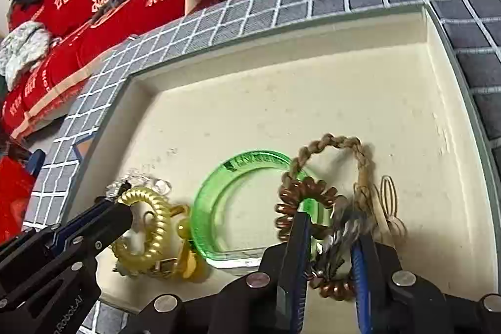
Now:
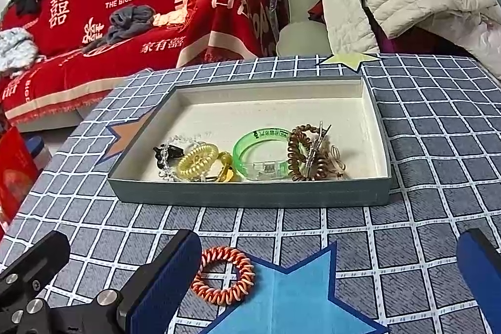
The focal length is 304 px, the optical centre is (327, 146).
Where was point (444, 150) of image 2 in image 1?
out of view
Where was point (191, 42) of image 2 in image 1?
out of view
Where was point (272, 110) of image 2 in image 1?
[268, 91]
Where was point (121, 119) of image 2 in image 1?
[86, 131]
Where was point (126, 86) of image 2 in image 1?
[101, 72]
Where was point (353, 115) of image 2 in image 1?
[415, 87]
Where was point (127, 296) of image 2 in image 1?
on the gripper
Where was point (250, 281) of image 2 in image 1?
out of view
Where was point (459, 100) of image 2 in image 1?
out of view
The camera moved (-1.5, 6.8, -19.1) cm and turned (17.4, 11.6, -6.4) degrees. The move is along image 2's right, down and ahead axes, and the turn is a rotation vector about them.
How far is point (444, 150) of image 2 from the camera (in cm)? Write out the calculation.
Same point in image 1: out of view, so can't triangulate
Estimated depth ~ 33.9 cm
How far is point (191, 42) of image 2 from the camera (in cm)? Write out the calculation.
Same point in image 1: out of view, so can't triangulate
Estimated depth ~ 96.3 cm
